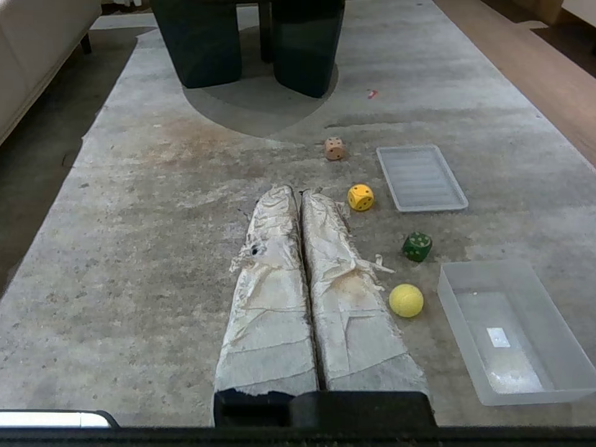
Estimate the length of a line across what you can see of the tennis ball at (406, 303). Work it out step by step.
Actual span ≈ 6.3 cm
Opposite edges: (406, 284), (406, 316)
Apparent span = 316 - 284 = 32 px
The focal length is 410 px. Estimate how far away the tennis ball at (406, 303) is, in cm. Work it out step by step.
Distance = focal length · actual span / apparent span = 410 · 6.3 / 32 = 80.7 cm
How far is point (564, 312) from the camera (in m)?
0.80
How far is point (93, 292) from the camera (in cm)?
90.9
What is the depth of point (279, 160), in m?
1.20
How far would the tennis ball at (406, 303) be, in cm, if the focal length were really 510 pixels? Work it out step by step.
Distance = focal length · actual span / apparent span = 510 · 6.3 / 32 = 100.4 cm
